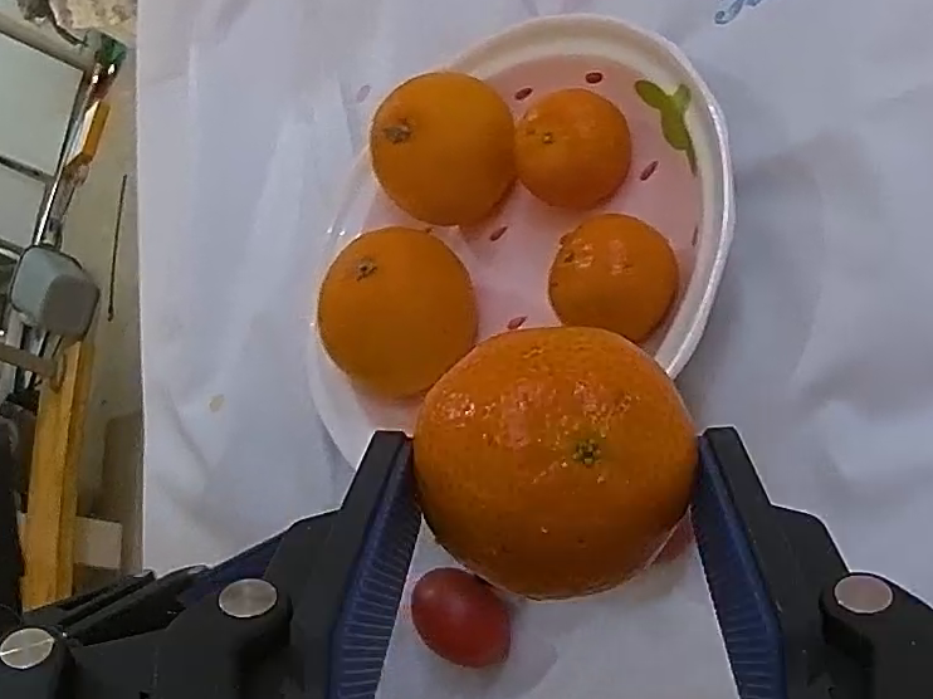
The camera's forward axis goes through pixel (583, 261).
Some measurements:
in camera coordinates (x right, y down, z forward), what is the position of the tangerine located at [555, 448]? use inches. (0.0, 1.0, 4.1)
